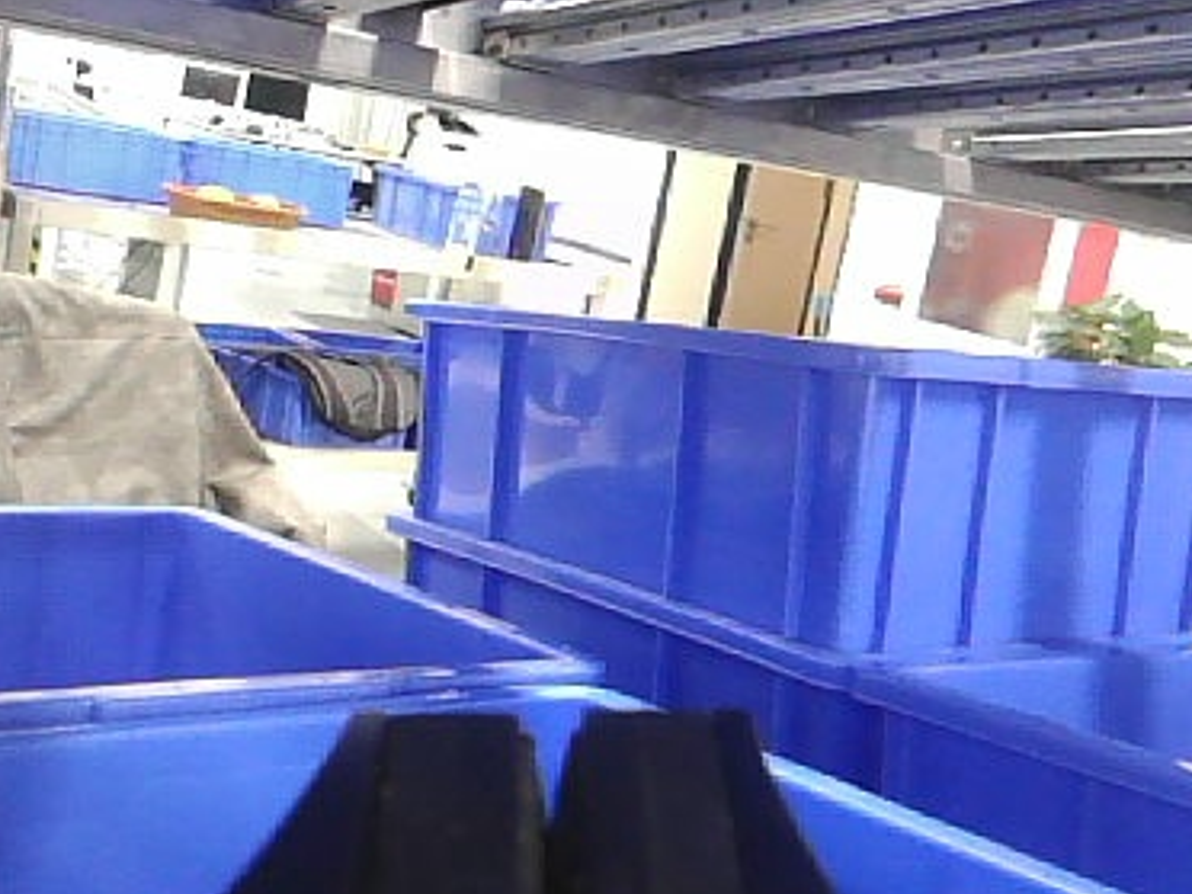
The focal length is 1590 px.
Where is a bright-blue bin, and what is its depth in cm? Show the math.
Location: (828, 495)
Endpoints: (811, 643), (838, 343)
Apparent size = √((838 − 811)² + (643 − 343)²) = 301 px
Real size ≈ 15.1 cm
Distance = focal length × real size ÷ apparent size = 1590 × 15.1 ÷ 301 = 79.8 cm
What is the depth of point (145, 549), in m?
0.950
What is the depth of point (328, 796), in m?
0.105
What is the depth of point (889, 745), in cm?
73.7
